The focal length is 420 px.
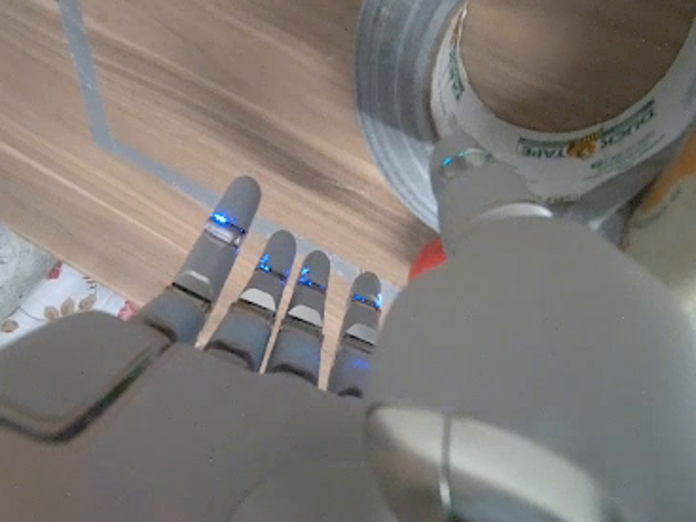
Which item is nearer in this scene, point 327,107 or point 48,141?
point 327,107

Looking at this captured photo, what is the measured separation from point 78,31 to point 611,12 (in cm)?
28.3

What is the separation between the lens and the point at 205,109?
257 mm

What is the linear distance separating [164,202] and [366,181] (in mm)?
187

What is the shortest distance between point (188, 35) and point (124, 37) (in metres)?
0.050

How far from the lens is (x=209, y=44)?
0.227m

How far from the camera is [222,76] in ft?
0.779

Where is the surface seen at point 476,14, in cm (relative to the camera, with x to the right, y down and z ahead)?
(5.0, -8.9, 17.4)

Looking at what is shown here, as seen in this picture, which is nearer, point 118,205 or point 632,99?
point 632,99

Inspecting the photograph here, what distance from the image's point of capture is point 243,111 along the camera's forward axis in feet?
0.811

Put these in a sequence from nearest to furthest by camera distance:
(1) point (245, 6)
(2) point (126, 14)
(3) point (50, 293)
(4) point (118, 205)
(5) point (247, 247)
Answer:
1. (1) point (245, 6)
2. (2) point (126, 14)
3. (5) point (247, 247)
4. (4) point (118, 205)
5. (3) point (50, 293)

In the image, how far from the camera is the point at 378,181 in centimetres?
24.3

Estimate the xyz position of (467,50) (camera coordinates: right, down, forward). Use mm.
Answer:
(49, -81, 184)

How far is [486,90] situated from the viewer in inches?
7.52

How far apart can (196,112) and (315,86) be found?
8.9 centimetres

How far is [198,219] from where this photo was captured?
13.19 inches

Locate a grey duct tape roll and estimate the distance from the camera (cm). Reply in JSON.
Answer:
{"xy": [554, 35], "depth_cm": 16.9}

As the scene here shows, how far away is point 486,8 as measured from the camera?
0.171m
